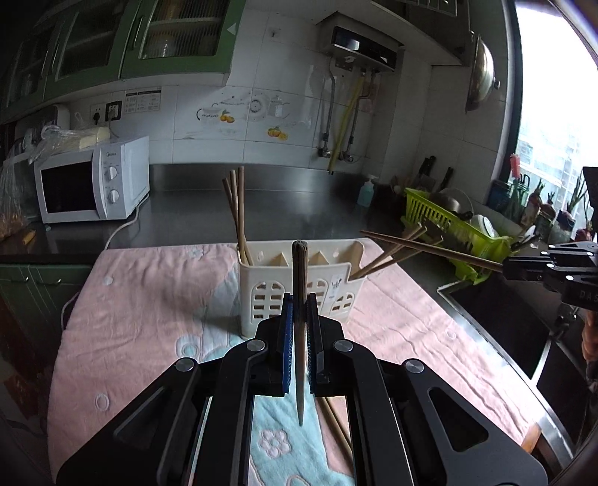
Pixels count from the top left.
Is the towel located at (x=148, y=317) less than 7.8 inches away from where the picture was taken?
No
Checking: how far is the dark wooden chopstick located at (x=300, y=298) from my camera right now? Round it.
4 inches
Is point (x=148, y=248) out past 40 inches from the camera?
No
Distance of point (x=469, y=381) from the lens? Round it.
11 inches
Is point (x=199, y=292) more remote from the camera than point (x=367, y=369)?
Yes
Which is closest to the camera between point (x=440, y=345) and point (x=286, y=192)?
Point (x=440, y=345)
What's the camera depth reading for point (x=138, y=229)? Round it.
22 inches
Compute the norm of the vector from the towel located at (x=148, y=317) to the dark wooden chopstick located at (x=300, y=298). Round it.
14 inches
